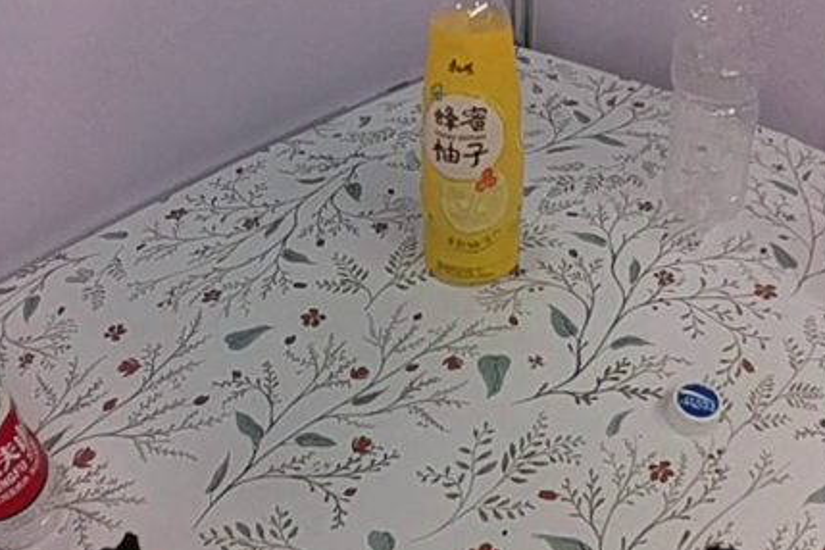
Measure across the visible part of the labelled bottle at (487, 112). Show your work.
Actual size ≈ 5.8 cm
Edges: (424, 112), (522, 112)
Size in the image = 522 - 424 = 98 px
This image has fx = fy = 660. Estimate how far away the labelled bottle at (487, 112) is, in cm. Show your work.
Depth = focal length × actual size / size in the image = 660 × 5.8 / 98 = 39.1 cm
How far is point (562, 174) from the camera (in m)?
0.551
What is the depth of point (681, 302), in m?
0.414
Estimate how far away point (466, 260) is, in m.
0.429
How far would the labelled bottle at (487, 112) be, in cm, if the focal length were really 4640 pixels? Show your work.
Depth = focal length × actual size / size in the image = 4640 × 5.8 / 98 = 274.6 cm
